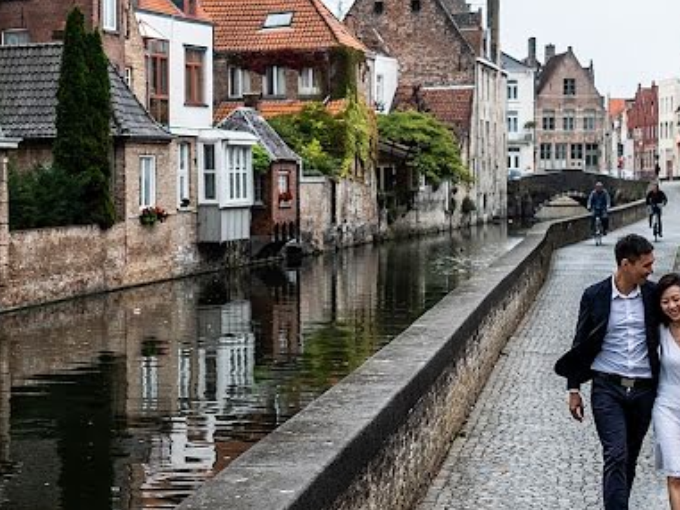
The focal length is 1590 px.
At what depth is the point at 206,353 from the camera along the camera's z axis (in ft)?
76.7

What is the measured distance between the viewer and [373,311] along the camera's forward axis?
30808mm

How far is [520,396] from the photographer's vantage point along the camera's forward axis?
1524cm

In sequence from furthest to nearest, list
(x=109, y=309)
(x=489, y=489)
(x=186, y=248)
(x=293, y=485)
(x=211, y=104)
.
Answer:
(x=211, y=104), (x=186, y=248), (x=109, y=309), (x=489, y=489), (x=293, y=485)

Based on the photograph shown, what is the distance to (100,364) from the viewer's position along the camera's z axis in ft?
72.2

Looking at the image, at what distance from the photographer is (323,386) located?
19527 millimetres

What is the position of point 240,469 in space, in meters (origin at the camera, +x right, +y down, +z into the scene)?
(-0.43, 0.92, 6.84)

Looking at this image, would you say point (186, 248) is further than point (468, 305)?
Yes

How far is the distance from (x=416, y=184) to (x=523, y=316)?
4742cm

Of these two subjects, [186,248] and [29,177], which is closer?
[29,177]

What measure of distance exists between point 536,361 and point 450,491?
26.1ft

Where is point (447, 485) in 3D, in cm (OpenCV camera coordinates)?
(71, 155, 1071)

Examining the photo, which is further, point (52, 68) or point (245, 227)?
point (245, 227)

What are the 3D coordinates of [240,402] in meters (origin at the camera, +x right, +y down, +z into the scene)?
(-1.14, 1.67, 18.10)

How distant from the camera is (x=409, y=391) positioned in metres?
9.70

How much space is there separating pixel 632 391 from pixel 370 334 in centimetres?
1752

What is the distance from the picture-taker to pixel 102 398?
18467mm

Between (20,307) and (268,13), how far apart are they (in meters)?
34.9

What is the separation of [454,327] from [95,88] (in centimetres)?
2420

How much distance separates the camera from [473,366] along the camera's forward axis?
14.9m

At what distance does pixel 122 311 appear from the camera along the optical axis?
31181mm

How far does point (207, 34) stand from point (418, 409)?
44733mm

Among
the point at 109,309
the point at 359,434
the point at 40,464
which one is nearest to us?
the point at 359,434
